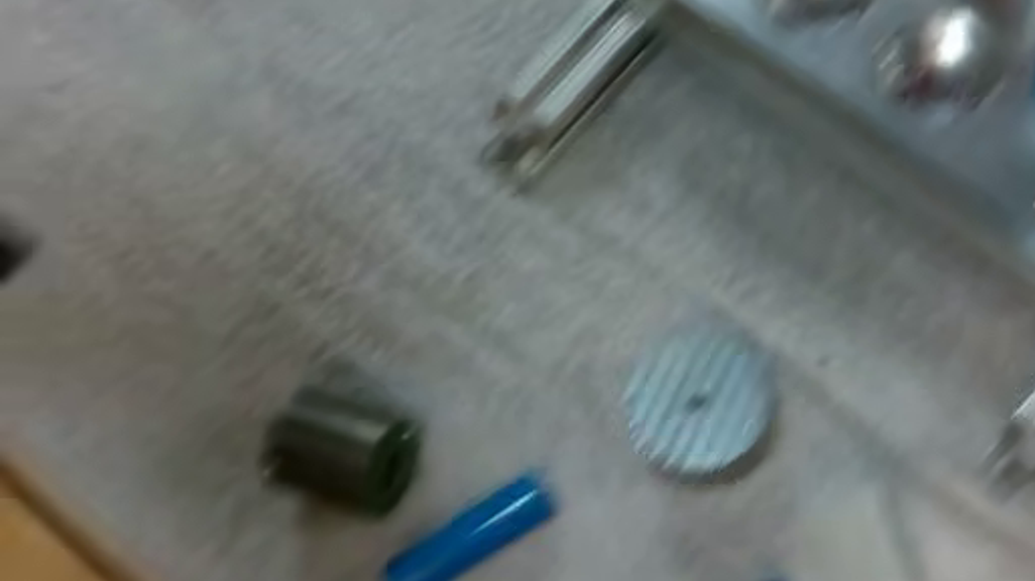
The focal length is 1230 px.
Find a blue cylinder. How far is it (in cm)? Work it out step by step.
Position in the image: (505, 517)
Endpoints: (454, 519), (481, 562)
Apparent size = √((481 - 454)² + (562 - 519)²) = 51 px
Physical size ≈ 1.8 cm
Distance = focal length × physical size / apparent size = 1230 × 1.8 / 51 = 43.4 cm
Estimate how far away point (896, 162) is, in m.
0.416
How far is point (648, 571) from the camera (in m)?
0.437
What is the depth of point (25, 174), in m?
0.520
